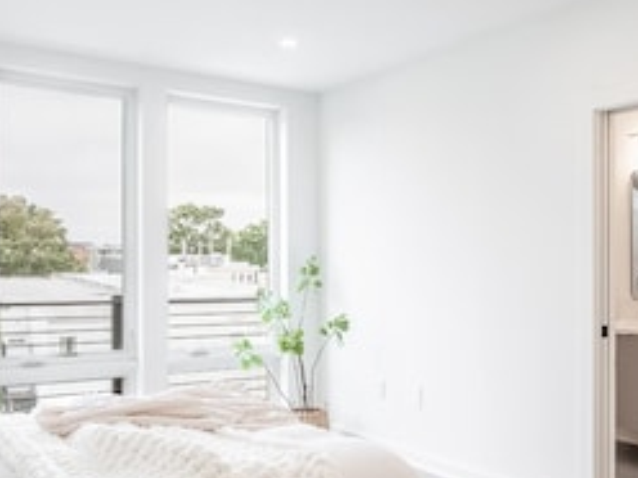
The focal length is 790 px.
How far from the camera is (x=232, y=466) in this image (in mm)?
2078

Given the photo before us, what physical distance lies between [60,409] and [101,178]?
2.55 m

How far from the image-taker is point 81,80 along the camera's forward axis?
4.99m

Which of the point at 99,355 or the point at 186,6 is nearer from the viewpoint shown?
the point at 186,6

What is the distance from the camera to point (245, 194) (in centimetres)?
561

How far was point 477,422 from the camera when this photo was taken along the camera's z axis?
425 cm

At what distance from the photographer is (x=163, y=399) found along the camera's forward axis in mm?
2782

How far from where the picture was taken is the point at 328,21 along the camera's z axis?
4128mm

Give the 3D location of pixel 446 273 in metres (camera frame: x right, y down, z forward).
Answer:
(0.75, 0.20, 4.50)

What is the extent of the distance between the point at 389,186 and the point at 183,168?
136 centimetres

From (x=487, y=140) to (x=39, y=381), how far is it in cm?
291

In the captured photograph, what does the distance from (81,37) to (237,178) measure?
1421mm

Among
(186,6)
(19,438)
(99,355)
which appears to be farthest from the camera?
(99,355)

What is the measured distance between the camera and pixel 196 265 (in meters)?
5.34

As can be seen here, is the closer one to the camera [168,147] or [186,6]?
[186,6]

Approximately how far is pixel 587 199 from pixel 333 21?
158 centimetres

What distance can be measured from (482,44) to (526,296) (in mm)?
1408

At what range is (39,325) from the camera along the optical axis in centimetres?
489

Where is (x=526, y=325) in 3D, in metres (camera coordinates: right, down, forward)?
(1.06, 0.44, 3.92)

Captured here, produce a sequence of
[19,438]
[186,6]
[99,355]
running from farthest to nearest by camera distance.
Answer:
[99,355] > [186,6] > [19,438]

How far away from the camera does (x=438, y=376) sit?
456 centimetres

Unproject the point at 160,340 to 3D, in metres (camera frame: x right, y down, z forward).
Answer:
(-0.95, 0.64, 5.08)

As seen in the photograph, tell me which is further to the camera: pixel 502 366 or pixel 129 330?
pixel 129 330
